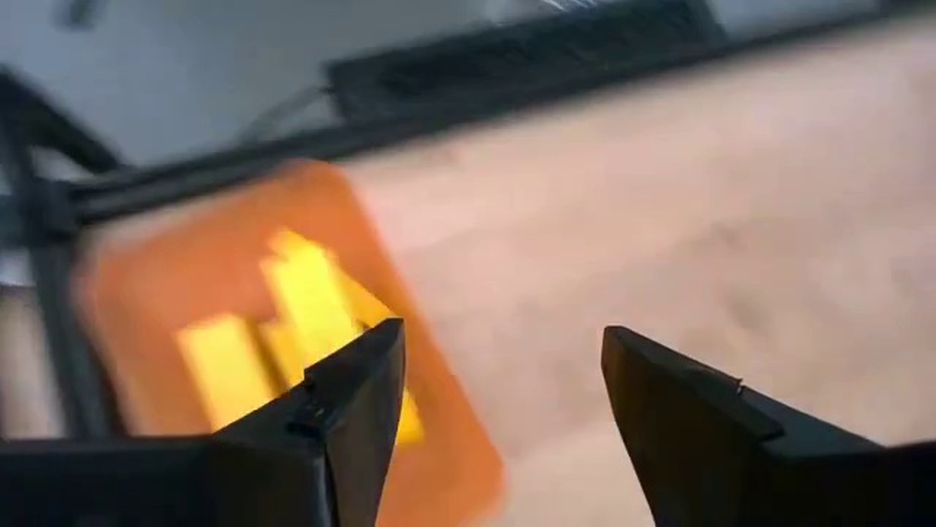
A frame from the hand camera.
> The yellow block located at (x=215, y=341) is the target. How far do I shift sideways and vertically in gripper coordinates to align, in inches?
Move 5.5 inches left and 2.3 inches down.
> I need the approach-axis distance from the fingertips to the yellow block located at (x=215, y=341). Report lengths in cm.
It's 11.2 centimeters.
